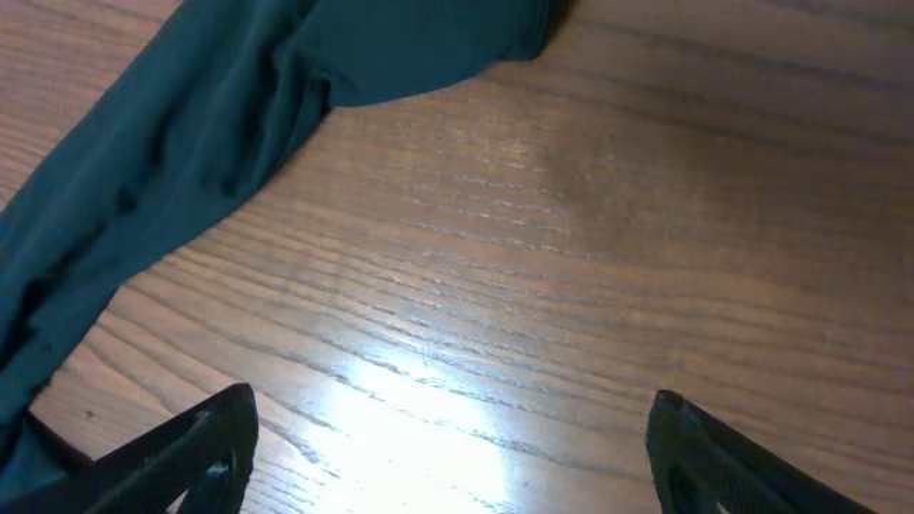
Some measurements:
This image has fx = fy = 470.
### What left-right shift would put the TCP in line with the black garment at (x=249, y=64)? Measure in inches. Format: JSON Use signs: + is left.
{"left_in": 3.7}

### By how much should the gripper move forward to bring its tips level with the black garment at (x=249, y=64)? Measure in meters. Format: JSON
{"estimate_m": 0.152}

